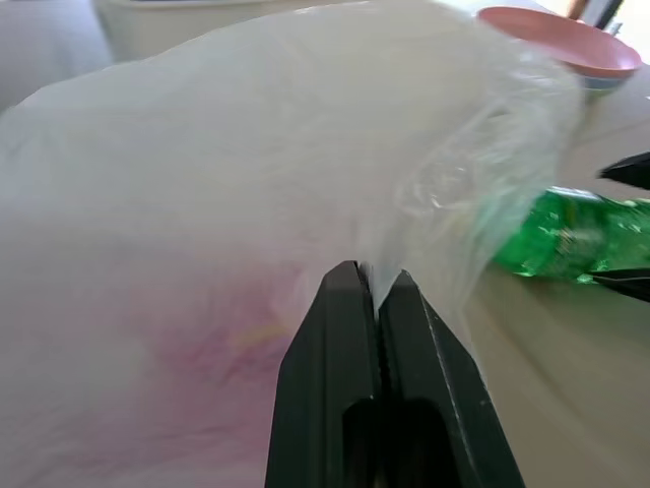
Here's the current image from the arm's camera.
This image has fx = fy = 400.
closer: the spot at (425, 329) or the spot at (582, 285):
The spot at (425, 329)
nearer to lens (the spot at (578, 240) / the spot at (302, 372)):
The spot at (302, 372)
farther target (the spot at (567, 415), the spot at (143, 351)):
The spot at (567, 415)
distance from camera to the spot at (439, 331):
6.7 cm
Euclidean distance the spot at (567, 415) to the spot at (302, 372):
20.2 cm
